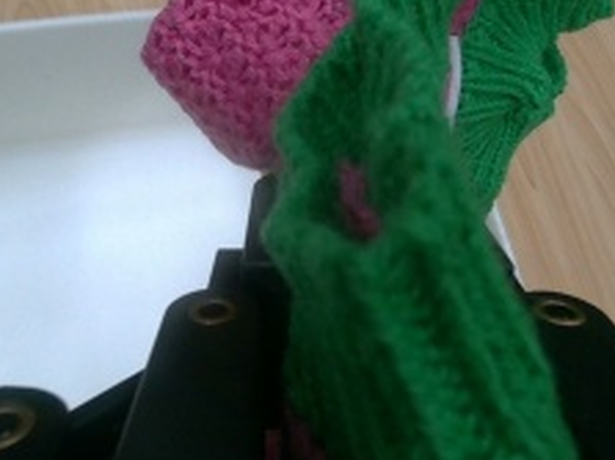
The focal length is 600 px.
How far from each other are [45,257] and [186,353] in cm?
24.5

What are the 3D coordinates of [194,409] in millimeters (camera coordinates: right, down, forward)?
(-12, 19, 64)

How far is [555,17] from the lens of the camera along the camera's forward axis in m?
0.10

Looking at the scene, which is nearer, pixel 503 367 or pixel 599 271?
pixel 503 367

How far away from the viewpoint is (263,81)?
98mm

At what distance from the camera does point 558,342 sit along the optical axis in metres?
0.07

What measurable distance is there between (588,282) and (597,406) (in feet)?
1.13

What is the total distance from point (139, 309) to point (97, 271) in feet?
0.09

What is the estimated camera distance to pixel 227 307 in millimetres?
83

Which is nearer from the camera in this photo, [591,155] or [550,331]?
[550,331]

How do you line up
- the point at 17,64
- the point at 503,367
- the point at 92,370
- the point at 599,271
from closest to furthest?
the point at 503,367, the point at 17,64, the point at 92,370, the point at 599,271

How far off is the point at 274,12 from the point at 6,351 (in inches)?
9.51

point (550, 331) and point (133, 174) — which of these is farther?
point (133, 174)

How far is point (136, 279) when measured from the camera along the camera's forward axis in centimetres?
30.0

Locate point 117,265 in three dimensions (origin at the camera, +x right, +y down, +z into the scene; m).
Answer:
(-0.095, 0.018, 0.299)

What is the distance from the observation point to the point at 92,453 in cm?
7.1

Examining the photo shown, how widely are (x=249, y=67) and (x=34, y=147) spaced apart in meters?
0.24

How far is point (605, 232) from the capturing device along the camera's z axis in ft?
1.28

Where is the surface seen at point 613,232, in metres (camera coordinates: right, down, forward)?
(0.198, 0.001, 0.393)

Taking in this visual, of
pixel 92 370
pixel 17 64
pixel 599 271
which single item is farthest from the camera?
pixel 599 271

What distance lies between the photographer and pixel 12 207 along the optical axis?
290mm

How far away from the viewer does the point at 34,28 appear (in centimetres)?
22.7

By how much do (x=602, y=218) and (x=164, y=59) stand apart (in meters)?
0.36
